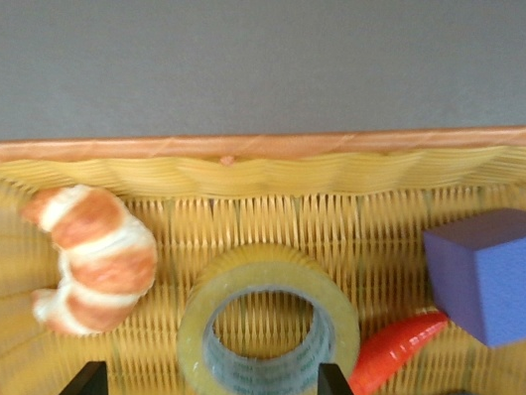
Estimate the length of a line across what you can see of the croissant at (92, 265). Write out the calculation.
Actual span ≈ 9.2 cm
Edges: (83, 185), (100, 332)
Apparent span = sqrt((100 - 83)^2 + (332 - 185)^2) = 148 px
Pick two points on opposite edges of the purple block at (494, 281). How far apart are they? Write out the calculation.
Actual span ≈ 8.5 cm
Edges: (484, 213), (504, 344)
Apparent span = sqrt((504 - 484)^2 + (344 - 213)^2) = 133 px
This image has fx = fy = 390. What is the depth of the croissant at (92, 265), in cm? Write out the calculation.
Depth = focal length * actual span / apparent span = 390 * 9.2 / 148 = 24.2 cm
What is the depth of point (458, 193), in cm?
26.0
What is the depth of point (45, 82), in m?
0.245
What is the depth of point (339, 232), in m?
0.268
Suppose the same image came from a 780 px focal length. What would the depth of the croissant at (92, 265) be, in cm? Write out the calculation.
Depth = focal length * actual span / apparent span = 780 * 9.2 / 148 = 48.5 cm
